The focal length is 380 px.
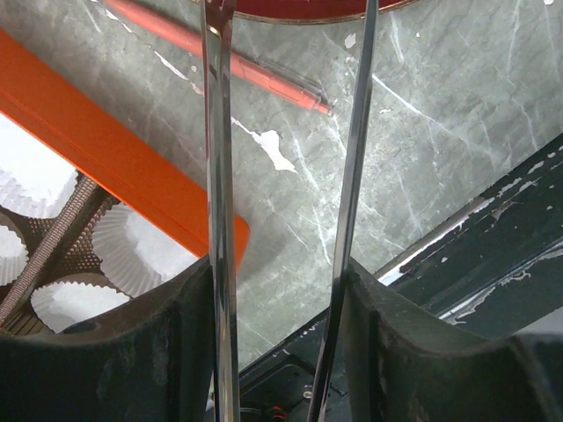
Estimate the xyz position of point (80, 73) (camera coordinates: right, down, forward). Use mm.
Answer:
(-129, -89, 249)

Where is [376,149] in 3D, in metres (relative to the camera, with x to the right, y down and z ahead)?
(0.063, -0.041, 0.248)

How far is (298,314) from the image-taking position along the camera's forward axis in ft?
1.076

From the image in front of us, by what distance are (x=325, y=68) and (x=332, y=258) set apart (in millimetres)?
141

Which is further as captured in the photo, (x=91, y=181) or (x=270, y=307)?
(x=270, y=307)

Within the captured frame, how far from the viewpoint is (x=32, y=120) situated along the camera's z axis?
0.210m

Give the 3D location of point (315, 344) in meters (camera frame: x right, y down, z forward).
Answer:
(0.031, 0.121, 0.343)

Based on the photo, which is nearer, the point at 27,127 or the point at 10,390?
the point at 10,390

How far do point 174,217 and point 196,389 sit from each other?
0.457 feet

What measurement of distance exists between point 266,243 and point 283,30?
15.0 cm

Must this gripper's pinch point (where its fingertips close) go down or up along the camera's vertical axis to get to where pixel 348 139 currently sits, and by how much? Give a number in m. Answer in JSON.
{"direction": "up", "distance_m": 0.065}

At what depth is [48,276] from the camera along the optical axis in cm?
31.2

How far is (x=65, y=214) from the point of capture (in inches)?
9.67

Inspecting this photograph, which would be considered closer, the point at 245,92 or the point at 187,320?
the point at 187,320

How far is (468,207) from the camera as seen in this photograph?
25.9 cm

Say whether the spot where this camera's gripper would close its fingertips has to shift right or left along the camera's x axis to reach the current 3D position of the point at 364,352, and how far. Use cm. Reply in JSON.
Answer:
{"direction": "right", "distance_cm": 2.1}

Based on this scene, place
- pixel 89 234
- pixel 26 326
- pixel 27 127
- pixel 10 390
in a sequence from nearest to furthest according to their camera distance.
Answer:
1. pixel 10 390
2. pixel 27 127
3. pixel 89 234
4. pixel 26 326

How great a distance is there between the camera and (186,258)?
300mm

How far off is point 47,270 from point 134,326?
266 mm

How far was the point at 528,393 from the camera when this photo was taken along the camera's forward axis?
0.034 m

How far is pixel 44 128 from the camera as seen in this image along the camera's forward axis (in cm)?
21.2

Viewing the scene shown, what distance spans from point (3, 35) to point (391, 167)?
258mm

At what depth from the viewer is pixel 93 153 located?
22.4 centimetres

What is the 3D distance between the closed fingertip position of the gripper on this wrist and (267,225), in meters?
0.138

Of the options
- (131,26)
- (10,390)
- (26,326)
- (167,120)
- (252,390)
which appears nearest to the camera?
(10,390)

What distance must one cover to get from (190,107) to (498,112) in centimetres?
19.4

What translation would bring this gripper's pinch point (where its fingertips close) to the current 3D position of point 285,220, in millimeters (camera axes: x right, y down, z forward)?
(3, -12, 134)
